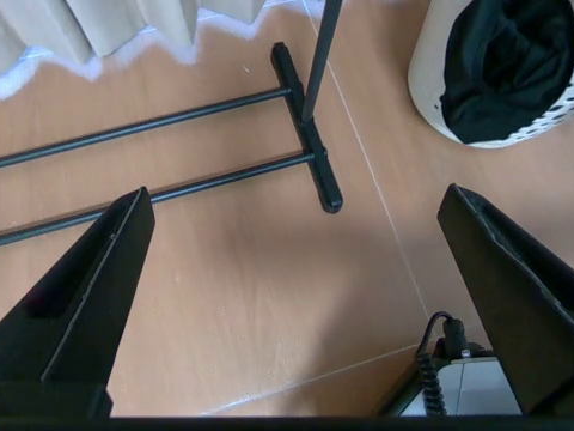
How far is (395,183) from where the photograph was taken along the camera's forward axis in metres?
0.83

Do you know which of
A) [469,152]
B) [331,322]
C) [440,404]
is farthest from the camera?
[469,152]

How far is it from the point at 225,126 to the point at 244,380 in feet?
1.68

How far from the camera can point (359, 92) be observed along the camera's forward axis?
889 mm

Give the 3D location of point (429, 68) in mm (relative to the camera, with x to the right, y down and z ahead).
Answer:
(272, -280, 753)

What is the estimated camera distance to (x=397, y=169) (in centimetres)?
84.1

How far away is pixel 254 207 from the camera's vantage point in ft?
2.60

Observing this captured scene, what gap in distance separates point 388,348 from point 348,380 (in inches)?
3.69

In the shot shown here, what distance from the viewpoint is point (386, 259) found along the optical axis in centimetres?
78.4

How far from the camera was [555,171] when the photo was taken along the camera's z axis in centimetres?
86.7

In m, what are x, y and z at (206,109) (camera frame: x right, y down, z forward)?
(-0.172, -0.227, 0.830)

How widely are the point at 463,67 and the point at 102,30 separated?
683mm

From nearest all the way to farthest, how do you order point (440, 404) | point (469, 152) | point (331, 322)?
1. point (440, 404)
2. point (331, 322)
3. point (469, 152)

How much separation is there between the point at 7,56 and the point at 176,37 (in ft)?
1.17

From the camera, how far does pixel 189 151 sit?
817mm

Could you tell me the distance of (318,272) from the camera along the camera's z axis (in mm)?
765

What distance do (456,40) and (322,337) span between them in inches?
21.08

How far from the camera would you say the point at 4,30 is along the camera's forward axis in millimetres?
757

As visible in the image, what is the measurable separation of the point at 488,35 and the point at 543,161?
0.45 meters

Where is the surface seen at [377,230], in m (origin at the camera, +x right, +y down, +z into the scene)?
(0.182, 0.029, 0.798)

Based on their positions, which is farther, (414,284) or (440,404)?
(414,284)
